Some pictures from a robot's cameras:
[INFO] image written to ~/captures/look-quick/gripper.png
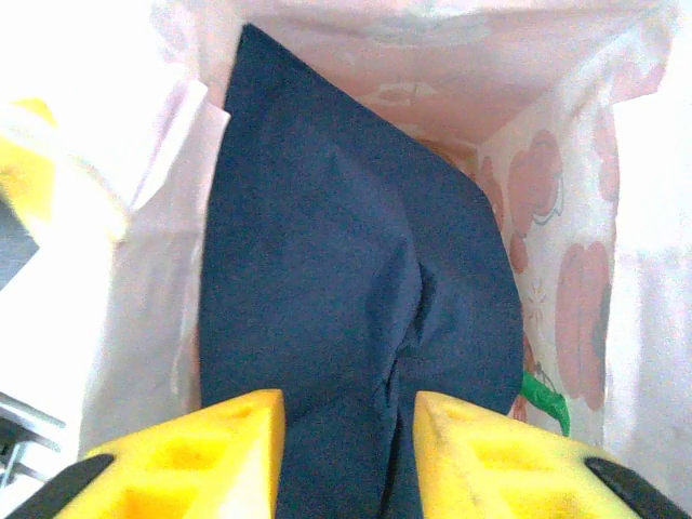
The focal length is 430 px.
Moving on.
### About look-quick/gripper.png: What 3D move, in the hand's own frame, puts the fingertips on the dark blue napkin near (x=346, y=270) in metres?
0.001 meters left / 0.004 meters up / 0.057 meters forward

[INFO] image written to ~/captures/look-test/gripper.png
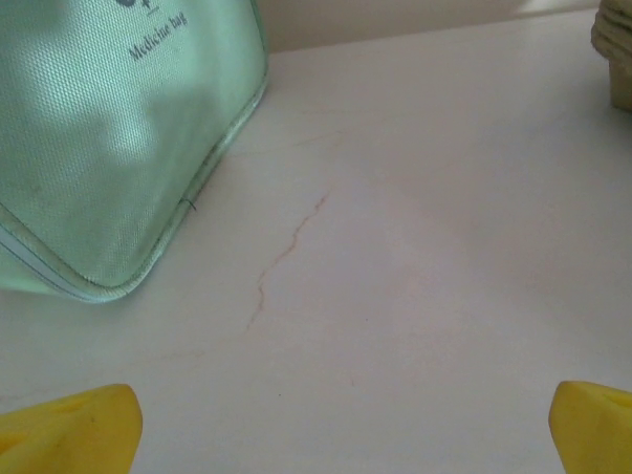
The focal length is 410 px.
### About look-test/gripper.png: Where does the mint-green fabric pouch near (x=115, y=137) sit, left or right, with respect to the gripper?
Left

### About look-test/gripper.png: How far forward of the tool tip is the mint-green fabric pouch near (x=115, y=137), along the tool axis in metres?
0.129 meters

